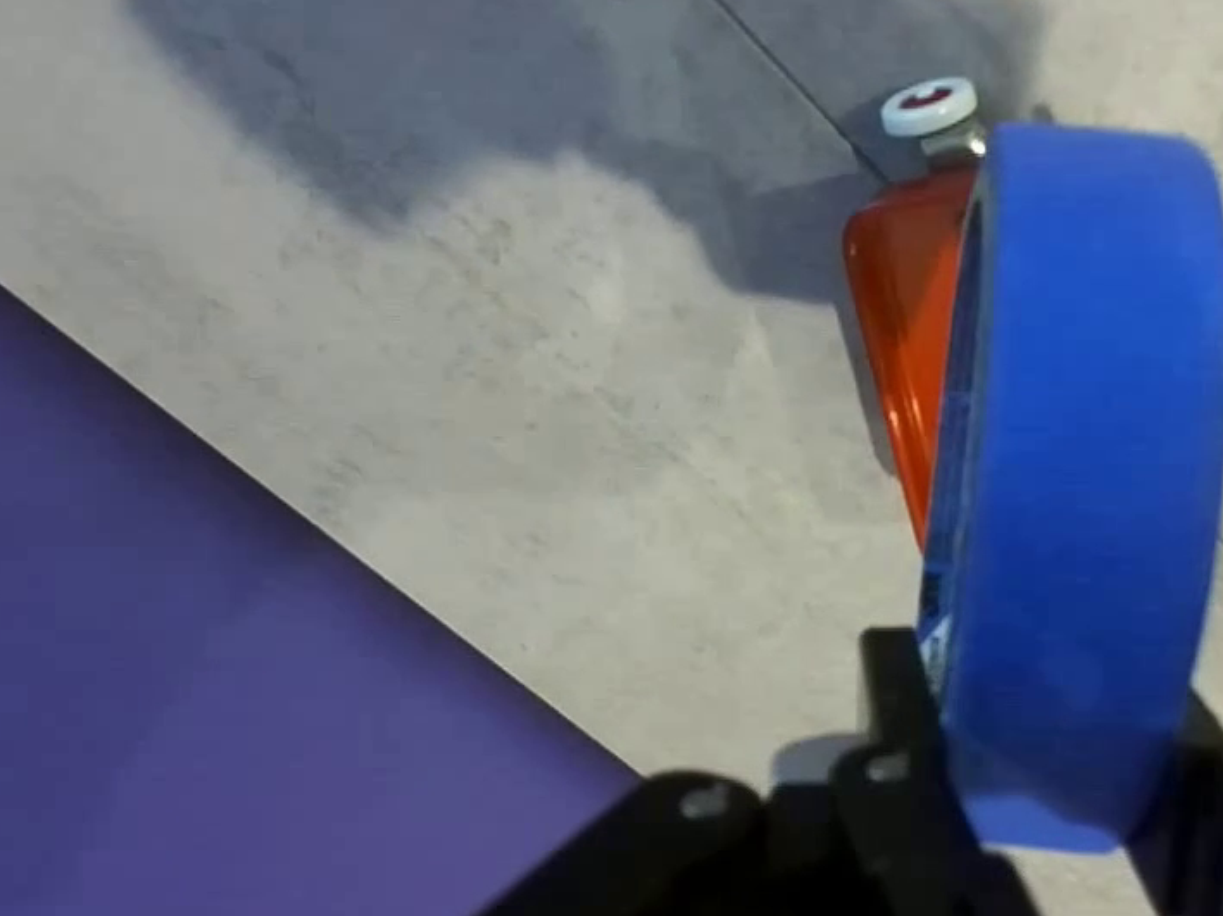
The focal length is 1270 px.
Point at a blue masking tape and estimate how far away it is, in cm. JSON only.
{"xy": [1075, 502], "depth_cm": 12.8}
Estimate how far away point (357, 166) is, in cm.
32.9
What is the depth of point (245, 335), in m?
0.370
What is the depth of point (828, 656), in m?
0.406
